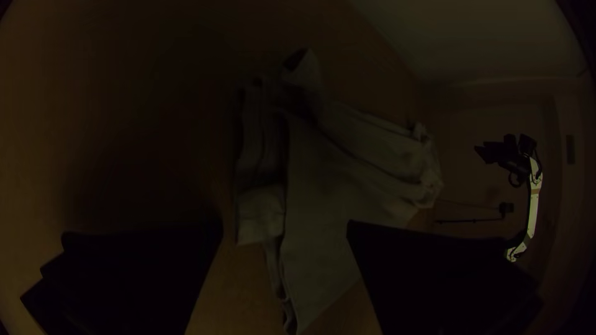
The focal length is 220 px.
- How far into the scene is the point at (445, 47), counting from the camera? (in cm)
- 47.9 cm
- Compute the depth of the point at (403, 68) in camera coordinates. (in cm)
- 53.8 cm
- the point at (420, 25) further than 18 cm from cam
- Yes
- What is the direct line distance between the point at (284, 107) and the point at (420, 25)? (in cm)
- 55.1 cm
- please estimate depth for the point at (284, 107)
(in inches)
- 6.2 in
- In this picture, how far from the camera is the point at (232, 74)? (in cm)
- 12.9 cm
